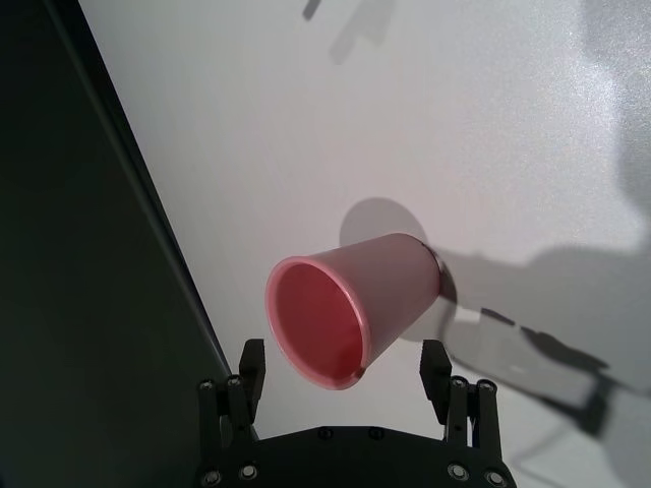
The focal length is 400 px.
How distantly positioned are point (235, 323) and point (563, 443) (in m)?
0.294

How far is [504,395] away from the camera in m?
0.221

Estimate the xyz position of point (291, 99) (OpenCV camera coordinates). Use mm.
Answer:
(-22, -101, 279)

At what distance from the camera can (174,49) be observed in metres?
0.364

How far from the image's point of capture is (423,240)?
0.233 m

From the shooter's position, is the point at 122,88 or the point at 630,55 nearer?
the point at 630,55

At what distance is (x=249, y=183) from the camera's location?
0.335 meters

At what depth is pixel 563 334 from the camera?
19.2cm

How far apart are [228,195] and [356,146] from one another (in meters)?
0.155

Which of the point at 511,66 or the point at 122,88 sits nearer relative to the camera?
the point at 511,66

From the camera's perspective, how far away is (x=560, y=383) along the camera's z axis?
0.650 ft

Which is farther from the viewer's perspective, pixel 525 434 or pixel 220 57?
pixel 220 57

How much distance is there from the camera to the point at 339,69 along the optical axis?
0.245m

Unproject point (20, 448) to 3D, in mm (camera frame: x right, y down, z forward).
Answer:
(-487, 333, 640)

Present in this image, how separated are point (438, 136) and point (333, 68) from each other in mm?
84

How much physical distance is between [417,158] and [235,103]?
0.564 ft

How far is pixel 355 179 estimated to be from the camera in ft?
0.843

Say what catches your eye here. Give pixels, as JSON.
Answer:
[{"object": "cup", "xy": [351, 310]}]
